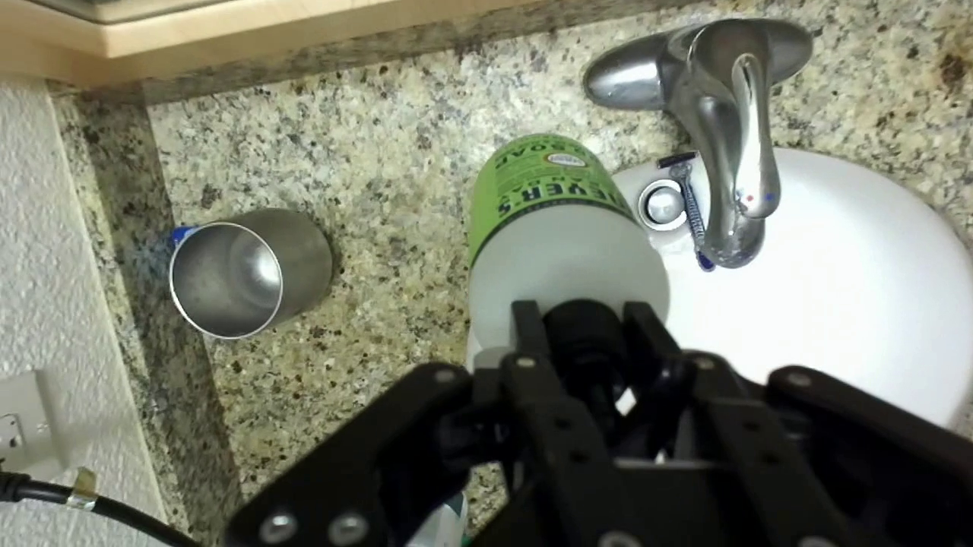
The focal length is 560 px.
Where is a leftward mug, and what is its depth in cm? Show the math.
Location: (293, 254)
Edges: (169, 293), (331, 255)
Span in the image = sqrt((331 - 169)^2 + (293 - 255)^2) = 166 px
True span: about 11.6 cm
Depth = focal length * true span / span in the image = 560 * 11.6 / 166 = 39.1 cm
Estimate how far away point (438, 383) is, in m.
0.12
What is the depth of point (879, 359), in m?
0.45
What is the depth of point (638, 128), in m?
0.43
